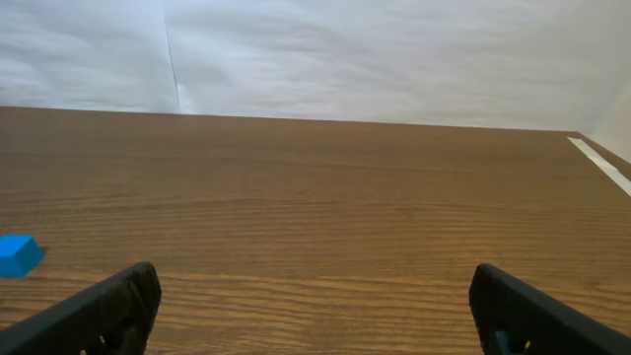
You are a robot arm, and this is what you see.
### How far from the camera would you say pixel 227,203 is, in centimetres? A rough figure will do. Tell me briefly.
From the lens, pixel 227,203 is about 40 cm away.

### Depth of the pale wall at 394,59 from the viewer, in centimetres? A rough figure will do. Tell me briefly.
Measured from the camera, the pale wall at 394,59 is 57 cm away.

### Identify the one closer to the camera: pixel 102,28 or pixel 169,248. Tell me briefly.
Comparing how far pixel 102,28 and pixel 169,248 are from the camera, the nearer is pixel 169,248.

